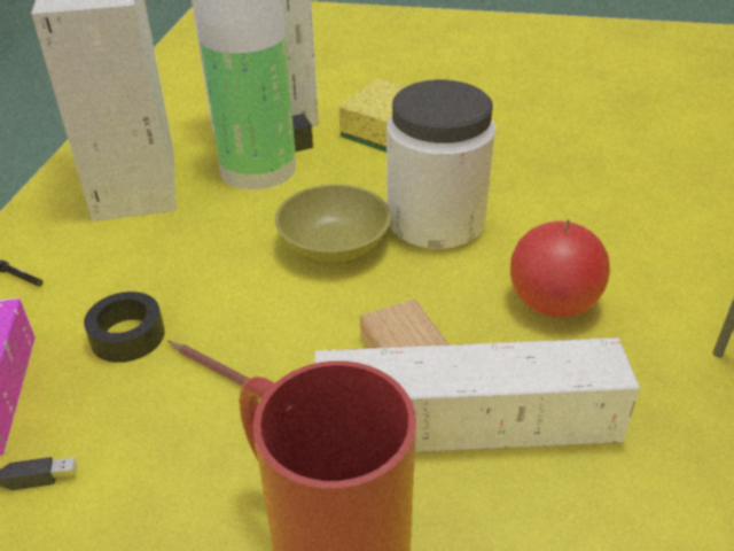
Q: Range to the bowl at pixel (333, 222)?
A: About 61.1 centimeters
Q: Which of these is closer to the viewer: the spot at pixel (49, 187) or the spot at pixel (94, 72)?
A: The spot at pixel (94, 72)
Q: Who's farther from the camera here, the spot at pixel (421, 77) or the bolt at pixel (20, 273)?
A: The spot at pixel (421, 77)
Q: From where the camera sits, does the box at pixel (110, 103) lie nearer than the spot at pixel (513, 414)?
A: No
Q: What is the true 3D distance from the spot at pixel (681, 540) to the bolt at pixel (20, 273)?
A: About 46.3 centimeters
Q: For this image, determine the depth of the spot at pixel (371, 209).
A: About 60.2 centimeters
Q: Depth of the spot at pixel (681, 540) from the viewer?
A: About 40.1 centimeters
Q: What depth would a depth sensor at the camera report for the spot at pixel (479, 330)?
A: About 52.2 centimeters
